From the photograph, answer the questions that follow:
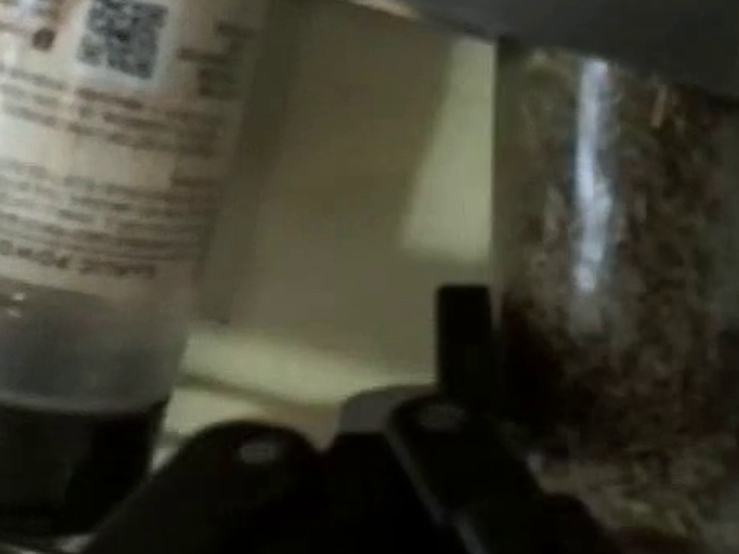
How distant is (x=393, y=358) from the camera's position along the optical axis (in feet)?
0.776

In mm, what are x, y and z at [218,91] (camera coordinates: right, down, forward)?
(-21, -26, 166)

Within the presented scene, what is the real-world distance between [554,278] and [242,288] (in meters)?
0.095

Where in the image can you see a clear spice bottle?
[648,277]

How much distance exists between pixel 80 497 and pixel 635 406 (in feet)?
0.268

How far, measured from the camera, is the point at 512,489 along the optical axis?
10.6 cm

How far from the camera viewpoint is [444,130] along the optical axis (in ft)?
0.743

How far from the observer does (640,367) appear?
149 millimetres

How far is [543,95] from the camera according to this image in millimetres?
151

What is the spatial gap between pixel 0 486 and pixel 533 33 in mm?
98

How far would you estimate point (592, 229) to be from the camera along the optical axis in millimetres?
149

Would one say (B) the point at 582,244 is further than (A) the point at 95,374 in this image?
No

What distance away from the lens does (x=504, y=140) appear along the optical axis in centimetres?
15.8

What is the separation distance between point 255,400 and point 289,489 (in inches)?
4.98

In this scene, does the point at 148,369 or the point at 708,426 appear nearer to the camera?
the point at 708,426

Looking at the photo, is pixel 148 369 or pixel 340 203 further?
pixel 340 203

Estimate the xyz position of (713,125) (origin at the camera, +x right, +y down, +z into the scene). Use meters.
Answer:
(0.043, -0.019, 0.145)

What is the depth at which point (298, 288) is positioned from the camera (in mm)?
234
